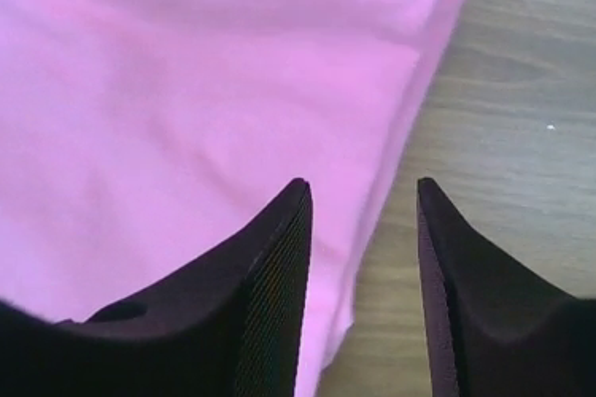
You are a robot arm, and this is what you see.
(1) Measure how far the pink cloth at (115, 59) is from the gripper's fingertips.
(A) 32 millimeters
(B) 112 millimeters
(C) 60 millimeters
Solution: (B)
